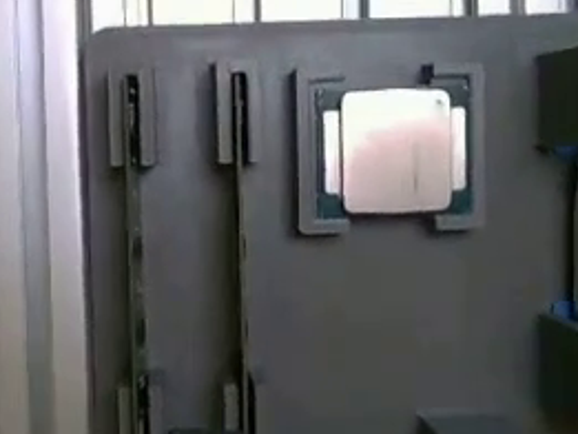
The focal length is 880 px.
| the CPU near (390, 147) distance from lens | 310 mm |
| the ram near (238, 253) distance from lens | 317 mm |
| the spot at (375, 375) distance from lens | 328 mm |
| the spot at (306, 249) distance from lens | 321 mm |
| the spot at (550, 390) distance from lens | 331 mm |
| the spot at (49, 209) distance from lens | 314 mm |
